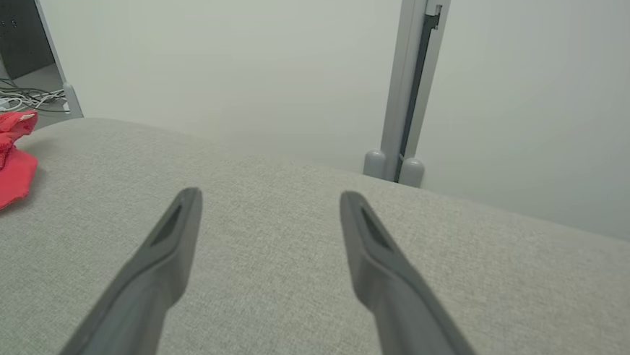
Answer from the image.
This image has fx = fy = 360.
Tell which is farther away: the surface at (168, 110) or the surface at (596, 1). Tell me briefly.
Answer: The surface at (168, 110) is further away.
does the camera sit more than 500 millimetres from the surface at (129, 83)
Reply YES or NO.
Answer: YES
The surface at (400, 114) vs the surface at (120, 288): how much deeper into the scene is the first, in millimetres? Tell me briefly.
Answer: Roughly 571 millimetres.
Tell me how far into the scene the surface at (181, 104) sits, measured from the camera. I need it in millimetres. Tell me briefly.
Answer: Depth: 843 millimetres.
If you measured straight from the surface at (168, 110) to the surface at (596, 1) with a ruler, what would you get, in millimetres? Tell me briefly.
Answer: Roughly 837 millimetres.
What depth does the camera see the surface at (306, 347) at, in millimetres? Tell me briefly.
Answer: I'd estimate 216 millimetres.
